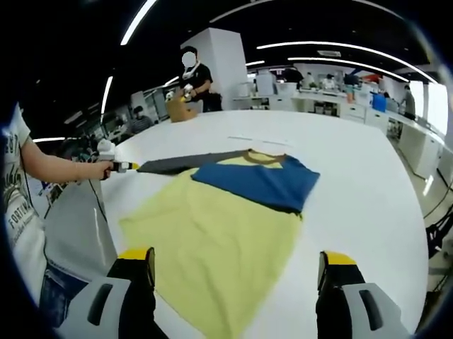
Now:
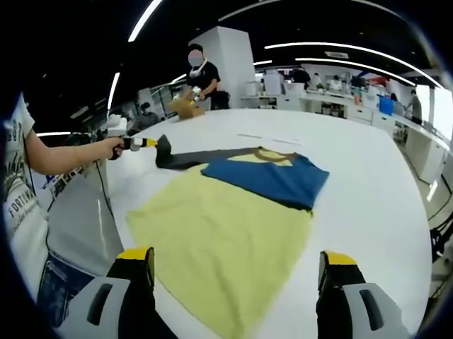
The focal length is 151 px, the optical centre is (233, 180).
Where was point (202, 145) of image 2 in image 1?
[192, 148]
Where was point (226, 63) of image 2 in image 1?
[218, 65]
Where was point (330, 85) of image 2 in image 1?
[322, 83]
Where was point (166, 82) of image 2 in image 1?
[159, 85]
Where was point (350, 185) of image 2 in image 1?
[341, 185]
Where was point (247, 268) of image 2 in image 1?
[235, 273]
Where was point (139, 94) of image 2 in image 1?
[132, 98]
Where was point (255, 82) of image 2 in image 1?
[247, 83]
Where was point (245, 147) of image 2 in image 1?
[235, 150]
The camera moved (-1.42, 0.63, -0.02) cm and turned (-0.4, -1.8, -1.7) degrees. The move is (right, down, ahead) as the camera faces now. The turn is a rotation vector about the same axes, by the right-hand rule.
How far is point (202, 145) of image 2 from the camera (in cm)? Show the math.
In image 1: (192, 148)
Lens distortion: small
With the camera's turn undone = (192, 148) rotated by (0.4, 1.8, 1.7) degrees = (198, 146)
Shift in x = 198 - 202 = -4 px, too small to triangulate
Depth ≈ 59.5 cm
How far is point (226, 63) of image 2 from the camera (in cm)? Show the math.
In image 1: (218, 65)
Lens distortion: too large to triangulate
Depth ≈ 223.1 cm
